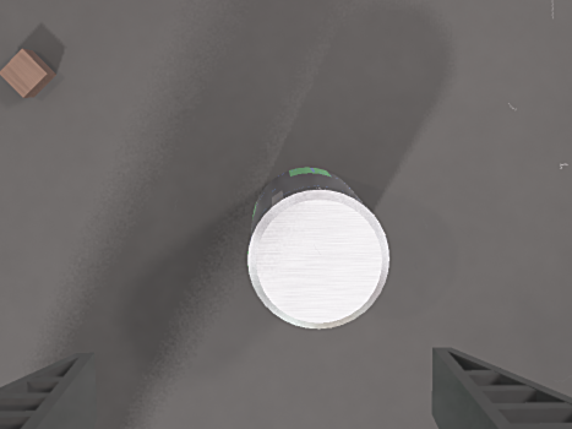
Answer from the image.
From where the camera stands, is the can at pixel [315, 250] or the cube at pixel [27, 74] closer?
can
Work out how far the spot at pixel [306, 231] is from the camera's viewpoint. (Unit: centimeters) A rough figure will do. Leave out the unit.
36
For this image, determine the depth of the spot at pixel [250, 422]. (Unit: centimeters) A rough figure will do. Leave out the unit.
50
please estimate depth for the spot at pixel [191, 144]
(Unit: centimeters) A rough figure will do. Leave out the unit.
47
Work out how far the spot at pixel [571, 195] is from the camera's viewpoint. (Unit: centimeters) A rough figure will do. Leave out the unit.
48
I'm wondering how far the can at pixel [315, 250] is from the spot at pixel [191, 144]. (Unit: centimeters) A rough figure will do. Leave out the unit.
15
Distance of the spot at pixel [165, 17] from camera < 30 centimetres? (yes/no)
no
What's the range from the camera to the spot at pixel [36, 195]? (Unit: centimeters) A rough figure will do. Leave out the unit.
48
